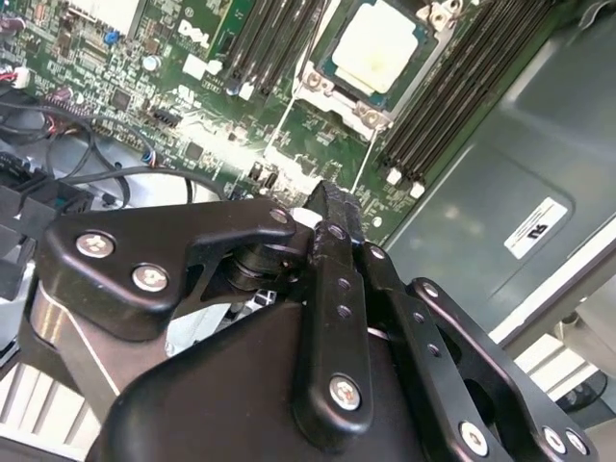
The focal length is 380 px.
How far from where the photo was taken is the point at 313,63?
0.24 m

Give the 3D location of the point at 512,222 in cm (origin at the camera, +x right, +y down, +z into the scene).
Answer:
(10.6, -0.3, 19.4)

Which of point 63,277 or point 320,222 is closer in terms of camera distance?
point 63,277

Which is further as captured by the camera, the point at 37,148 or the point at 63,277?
the point at 37,148

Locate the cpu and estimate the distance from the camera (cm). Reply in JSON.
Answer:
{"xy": [375, 43], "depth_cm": 23.5}

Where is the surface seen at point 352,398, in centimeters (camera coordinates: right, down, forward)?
(0.8, 2.7, 6.2)

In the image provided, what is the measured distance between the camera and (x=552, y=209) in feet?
0.57

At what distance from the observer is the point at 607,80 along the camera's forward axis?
18.5 centimetres

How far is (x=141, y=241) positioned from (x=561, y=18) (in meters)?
0.28

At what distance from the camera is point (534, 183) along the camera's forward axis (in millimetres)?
193

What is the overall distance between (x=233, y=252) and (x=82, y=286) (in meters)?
0.05

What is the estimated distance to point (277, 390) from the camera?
0.212 ft

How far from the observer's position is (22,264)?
22.7 centimetres

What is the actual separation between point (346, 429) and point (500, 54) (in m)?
0.26

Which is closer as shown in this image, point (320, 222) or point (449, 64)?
point (320, 222)

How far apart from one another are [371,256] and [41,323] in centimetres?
9.0

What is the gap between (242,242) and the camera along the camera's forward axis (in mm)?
100

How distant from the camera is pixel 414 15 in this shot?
23.2 centimetres
